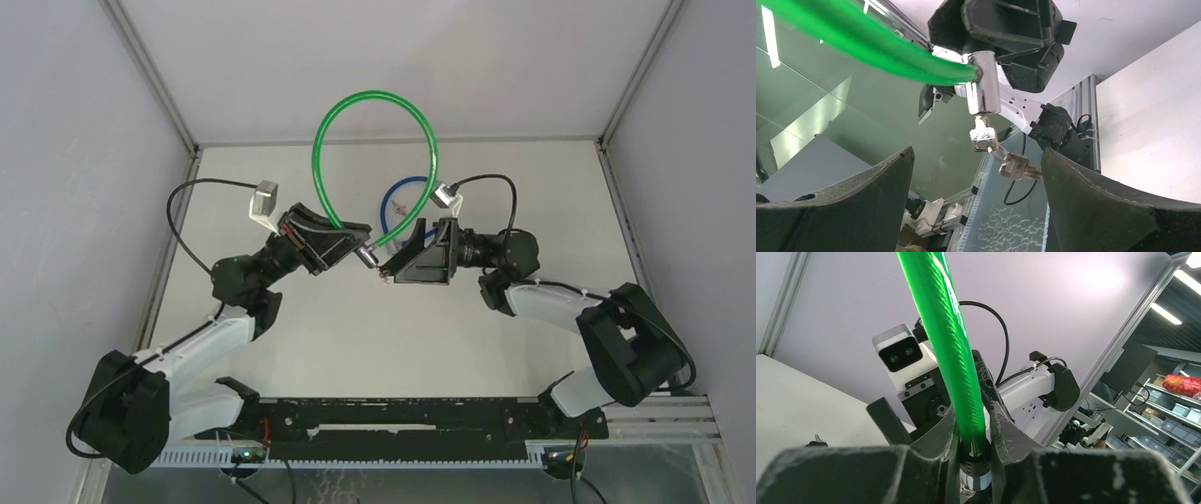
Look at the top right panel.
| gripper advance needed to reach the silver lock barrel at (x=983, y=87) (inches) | 1.0 |
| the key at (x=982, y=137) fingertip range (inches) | 0.4 |
